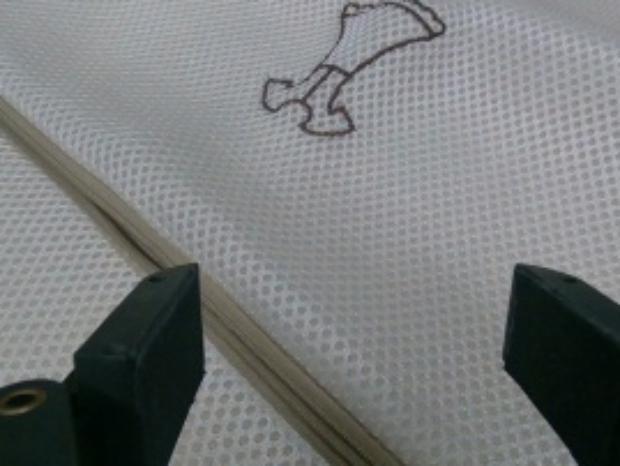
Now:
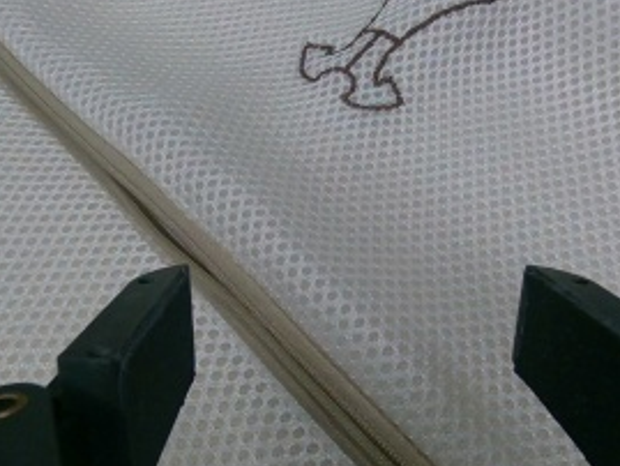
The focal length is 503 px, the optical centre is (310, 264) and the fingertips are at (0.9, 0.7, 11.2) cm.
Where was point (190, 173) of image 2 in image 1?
[162, 195]
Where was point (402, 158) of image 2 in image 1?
[354, 177]
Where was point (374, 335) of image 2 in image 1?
[340, 344]
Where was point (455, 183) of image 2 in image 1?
[402, 198]
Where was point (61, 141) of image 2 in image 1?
[43, 171]
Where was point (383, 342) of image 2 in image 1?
[349, 350]
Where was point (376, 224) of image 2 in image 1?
[332, 237]
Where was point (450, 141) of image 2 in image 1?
[397, 162]
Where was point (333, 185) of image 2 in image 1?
[292, 203]
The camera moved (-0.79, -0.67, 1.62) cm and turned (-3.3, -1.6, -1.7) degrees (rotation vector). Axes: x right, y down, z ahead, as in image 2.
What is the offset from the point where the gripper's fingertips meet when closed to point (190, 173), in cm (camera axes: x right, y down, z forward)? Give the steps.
In image 1: (162, 195)
Lens distortion: small
With the camera's turn undone = (162, 195) rotated by (3.3, 1.6, 1.7) degrees = (178, 162)
Shift in x = 178 - 190 = -12 px
Pixels from centre = 178 - 310 = -132 px
Depth = (focal length * move right - pixels from centre * move ahead) / shift = (503 * (-0.79) - (-132) * 1.62) / (-12) = (-397.37 - (-213.84)) / (-12) = -183.53 / (-12) = 15.3 cm
Right of the camera = (x - centre x) * depth / focal length = (190 - 310) * 15.3 / 503 = -3.7 cm
Down from the camera = (y - centre y) * depth / focal length = (173 - 264) * 15.3 / 503 = -2.8 cm
From the fingertips = (right, down, depth) - fingertips = (-3.7, -2.8, 15.3) - (0.9, 0.7, 11.2) = (-4.6, -3.5, 4.1) cm
Would the fingertips close on that exact spot? no
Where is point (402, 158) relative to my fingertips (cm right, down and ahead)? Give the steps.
In image 1: (354, 177)
Lens distortion: small
With the camera's turn undone = (354, 177) rotated by (3.3, 1.6, 1.7) degrees = (372, 148)
Shift in x = 372 - 402 = -30 px
Pixels from centre = 372 - 310 = 62 px
Depth = (focal length * move right - pixels from centre * move ahead) / shift = (503 * (-0.79) - 62 * 1.62) / (-30) = (-397.37 - 100.44) / (-30) = -497.81 / (-30) = 16.6 cm
Right of the camera = (x - centre x) * depth / focal length = (402 - 310) * 16.6 / 503 = 3.0 cm
Down from the camera = (y - centre y) * depth / focal length = (158 - 264) * 16.6 / 503 = -3.5 cm
From the fingertips = (right, down, depth) - fingertips = (3.0, -3.5, 16.6) - (0.9, 0.7, 11.2) = (2.1, -4.2, 5.4) cm
Would the fingertips close on that exact spot? no
